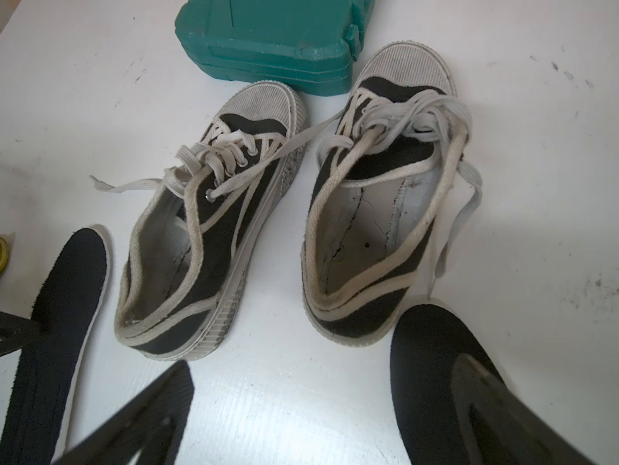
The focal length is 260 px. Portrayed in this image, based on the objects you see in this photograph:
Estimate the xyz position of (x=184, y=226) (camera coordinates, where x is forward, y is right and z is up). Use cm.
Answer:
(21.1, -10.0, 0.5)

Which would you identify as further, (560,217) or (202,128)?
(202,128)

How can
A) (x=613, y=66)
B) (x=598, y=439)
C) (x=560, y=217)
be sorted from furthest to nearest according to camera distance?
1. (x=613, y=66)
2. (x=560, y=217)
3. (x=598, y=439)

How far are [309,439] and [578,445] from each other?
180 millimetres

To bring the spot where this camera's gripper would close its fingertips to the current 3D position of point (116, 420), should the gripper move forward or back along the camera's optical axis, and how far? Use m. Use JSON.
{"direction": "back", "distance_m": 0.028}

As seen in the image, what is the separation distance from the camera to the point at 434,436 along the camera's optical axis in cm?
17.7

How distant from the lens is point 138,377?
24.0 centimetres

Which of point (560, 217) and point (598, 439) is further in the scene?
point (560, 217)

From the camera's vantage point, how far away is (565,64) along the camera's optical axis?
237 millimetres

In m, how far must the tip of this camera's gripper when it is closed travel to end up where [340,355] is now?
0.12

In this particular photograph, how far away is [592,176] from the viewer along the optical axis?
0.21 meters

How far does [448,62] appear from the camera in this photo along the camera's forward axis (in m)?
0.26

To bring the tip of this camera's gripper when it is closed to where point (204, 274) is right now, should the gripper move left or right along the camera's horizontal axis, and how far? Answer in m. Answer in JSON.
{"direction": "left", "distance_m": 0.077}

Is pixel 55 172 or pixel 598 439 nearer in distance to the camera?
pixel 598 439

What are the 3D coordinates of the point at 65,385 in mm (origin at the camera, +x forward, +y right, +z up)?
(252, -230, -134)

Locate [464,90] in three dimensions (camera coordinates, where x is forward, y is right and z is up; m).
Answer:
(0.249, 0.151, 0.129)

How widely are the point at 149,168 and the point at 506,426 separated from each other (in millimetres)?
349

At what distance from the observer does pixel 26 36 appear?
427 millimetres

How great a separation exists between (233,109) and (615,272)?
0.34m

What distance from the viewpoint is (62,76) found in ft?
1.24

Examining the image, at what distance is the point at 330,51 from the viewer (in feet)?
0.76

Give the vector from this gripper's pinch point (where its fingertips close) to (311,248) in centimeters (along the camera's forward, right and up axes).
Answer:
(6.8, -0.1, 4.0)

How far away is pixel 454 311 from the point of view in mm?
202

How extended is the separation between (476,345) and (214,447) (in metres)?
0.22

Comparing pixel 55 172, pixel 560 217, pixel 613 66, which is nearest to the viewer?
pixel 560 217

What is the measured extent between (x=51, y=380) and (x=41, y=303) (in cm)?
7.6
